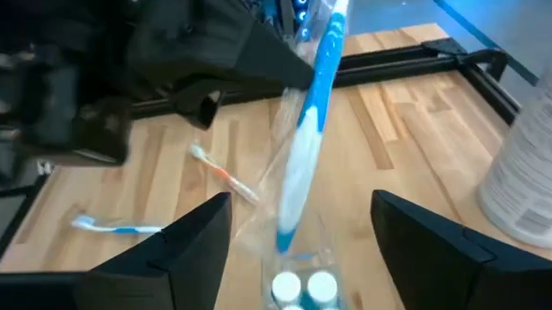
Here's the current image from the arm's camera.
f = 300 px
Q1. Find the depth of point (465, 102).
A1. 48.3 centimeters.

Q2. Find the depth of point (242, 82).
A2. 15.2 centimeters.

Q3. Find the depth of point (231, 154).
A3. 47.7 centimeters.

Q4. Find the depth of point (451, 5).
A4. 246.1 centimeters.

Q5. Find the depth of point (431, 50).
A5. 55.8 centimeters.

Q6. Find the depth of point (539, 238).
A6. 30.7 centimeters.

